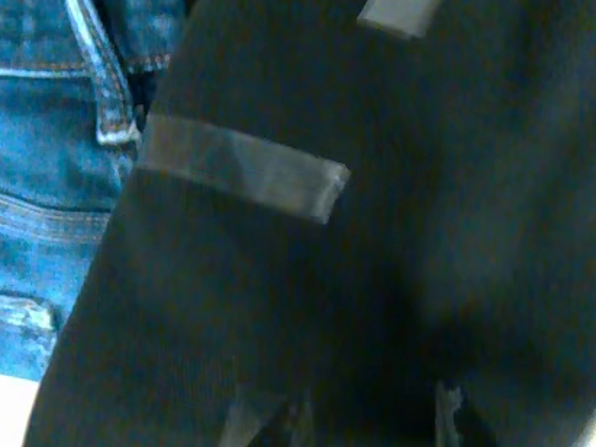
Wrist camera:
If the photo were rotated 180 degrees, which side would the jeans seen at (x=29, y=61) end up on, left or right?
right
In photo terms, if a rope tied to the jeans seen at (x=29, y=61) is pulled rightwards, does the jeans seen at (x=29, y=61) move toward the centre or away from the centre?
toward the centre
